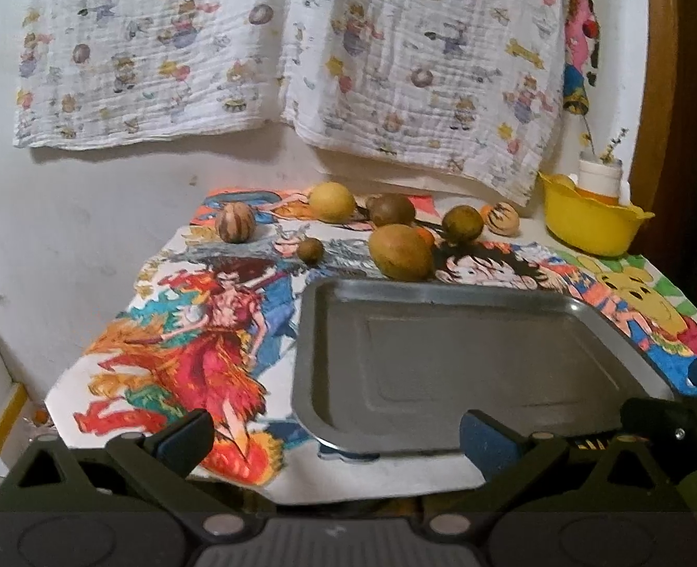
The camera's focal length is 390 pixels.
(1) Tell me the distance from the viewpoint to the surface at (464, 509). [cm] Format: JSON
Solution: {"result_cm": 6.0}
(2) Guess how far the surface at (264, 285) is from the lens. [cm] Format: JSON
Solution: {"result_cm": 34.1}
(3) Give me the depth of the surface at (373, 136). [cm] Format: JSON
Solution: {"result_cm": 55.6}
(4) Let me know the depth of the surface at (644, 352). [cm] Format: JSON
Solution: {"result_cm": 27.2}
(5) Find the depth of the surface at (240, 313). [cm] Format: JSON
Solution: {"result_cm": 30.9}
(6) The surface at (34, 149) and the surface at (377, 357): which is further from the camera? Format: JSON
Solution: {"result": "surface at (34, 149)"}
